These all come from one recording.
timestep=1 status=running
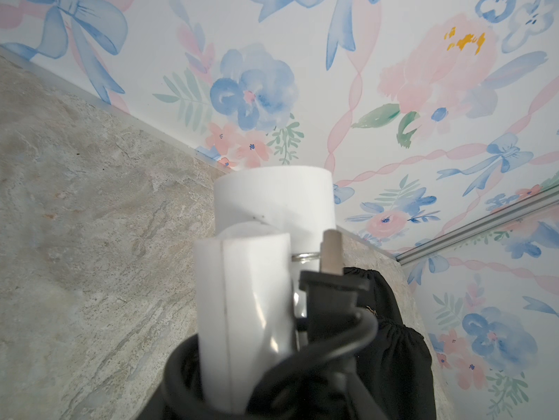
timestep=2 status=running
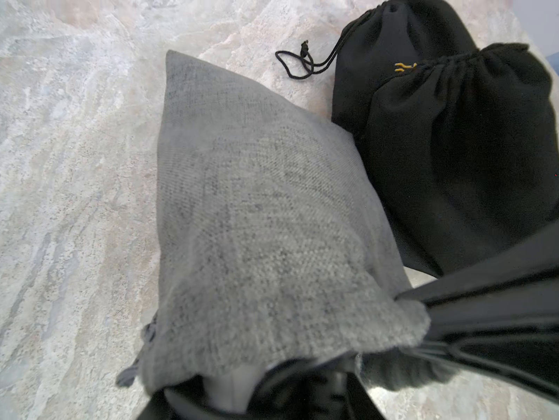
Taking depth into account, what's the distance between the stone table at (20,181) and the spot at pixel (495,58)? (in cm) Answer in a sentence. The distance is about 40.0 cm.
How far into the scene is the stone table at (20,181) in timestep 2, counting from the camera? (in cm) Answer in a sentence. I'd estimate 19.4 cm.
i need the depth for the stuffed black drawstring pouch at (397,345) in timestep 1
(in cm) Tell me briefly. Roughly 38.1 cm from the viewpoint.
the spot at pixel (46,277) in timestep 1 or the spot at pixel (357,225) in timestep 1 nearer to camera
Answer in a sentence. The spot at pixel (46,277) in timestep 1 is closer.
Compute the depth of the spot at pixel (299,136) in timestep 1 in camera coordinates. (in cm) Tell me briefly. Around 49.4 cm.
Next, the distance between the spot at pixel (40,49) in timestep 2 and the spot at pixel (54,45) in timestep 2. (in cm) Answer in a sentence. I get 1.4 cm.
